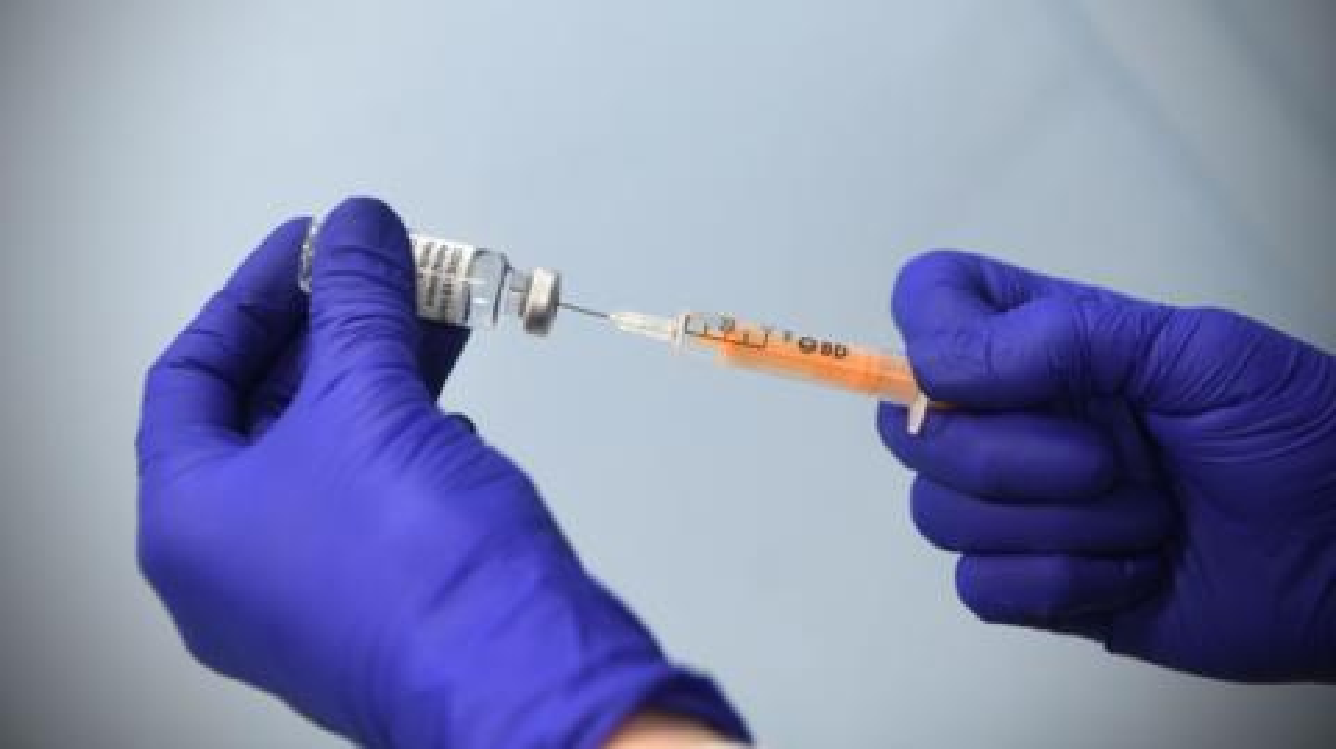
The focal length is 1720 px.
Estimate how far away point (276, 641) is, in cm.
26.9
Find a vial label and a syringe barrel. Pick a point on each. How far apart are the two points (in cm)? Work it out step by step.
Vial label: at (443, 279), depth ≈ 30.6 cm
Syringe barrel: at (802, 357), depth ≈ 32.6 cm
Gap in the image plane ≈ 6.7 cm
Depth gap = 32.6 - 30.6 = 2.0 cm
Straight-line distance = sqrt(gap in the image plane^2 + depth gap^2) = sqrt(6.7^2 + 2.0^2) = 7.0 cm
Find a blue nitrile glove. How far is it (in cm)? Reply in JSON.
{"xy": [374, 519], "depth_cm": 26.4}
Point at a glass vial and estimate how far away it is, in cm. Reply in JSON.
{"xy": [468, 285], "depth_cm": 30.6}
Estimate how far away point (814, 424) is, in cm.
38.0
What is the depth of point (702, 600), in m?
0.373
